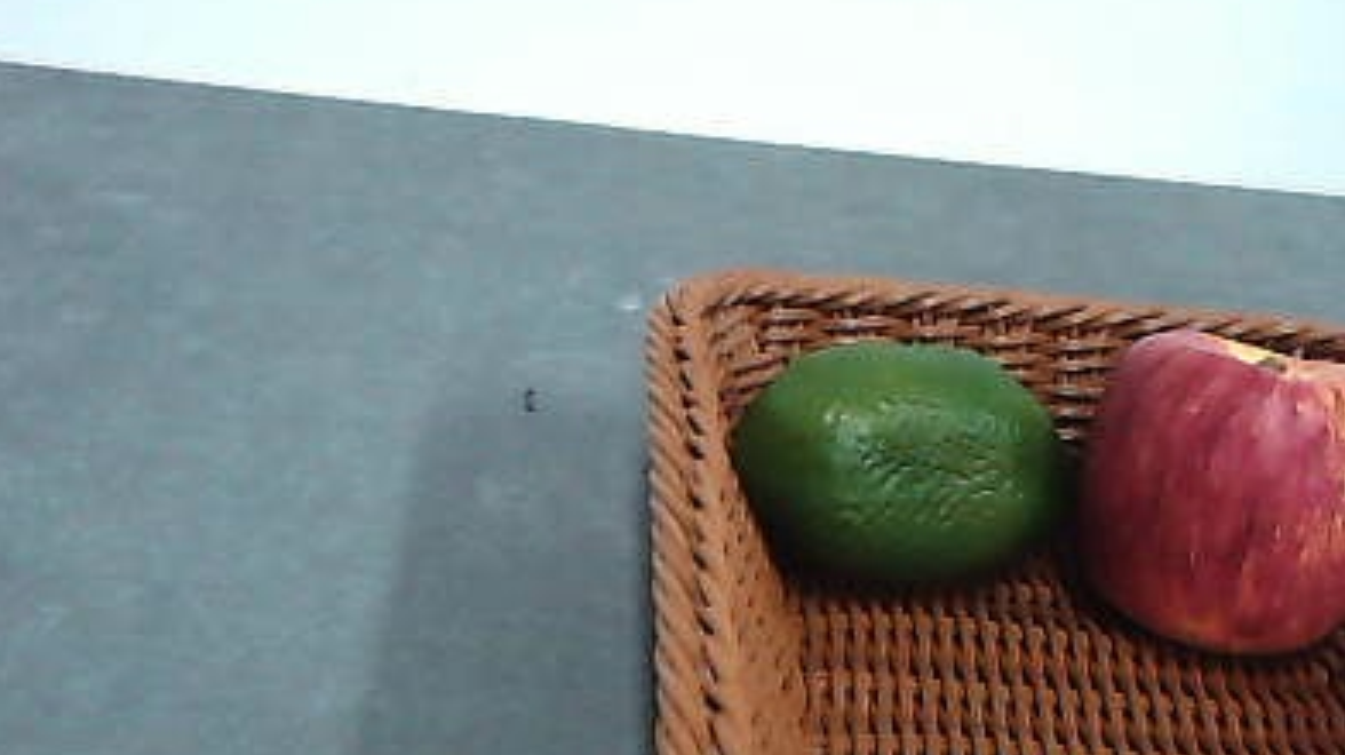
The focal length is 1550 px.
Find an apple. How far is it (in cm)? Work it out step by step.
Position in the image: (1247, 468)
Opposite edges: (1207, 645), (1271, 353)
Apparent size = sqrt((1271 - 1207)^2 + (645 - 353)^2) = 299 px
Physical size ≈ 6.6 cm
Distance = focal length * physical size / apparent size = 1550 * 6.6 / 299 = 34.2 cm
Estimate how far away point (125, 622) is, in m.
0.35
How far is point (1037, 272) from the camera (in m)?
0.62
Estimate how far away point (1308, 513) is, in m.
0.33
